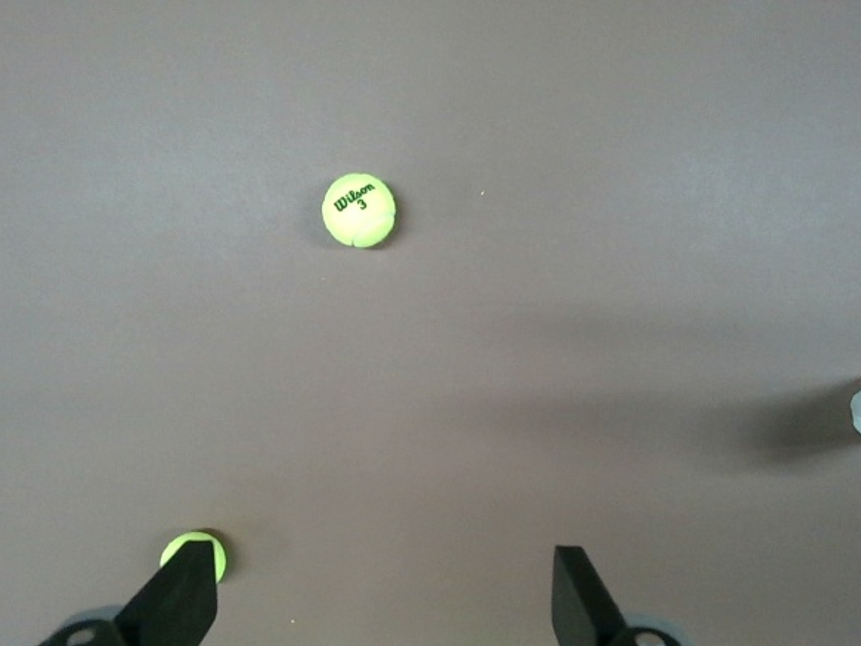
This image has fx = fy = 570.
Q1. How far ahead of your fingertips is the ball at <359, 210>, counting only the way the gripper faces? In centimeters, please. Digits only.
A1. 37.0

Q2. Estimate the sideways and vertical offset of the ball at <359, 210> from the gripper's line of sight. In centimeters, please. Digits only. Positive means left and up.
A2. [4.6, 16.7]

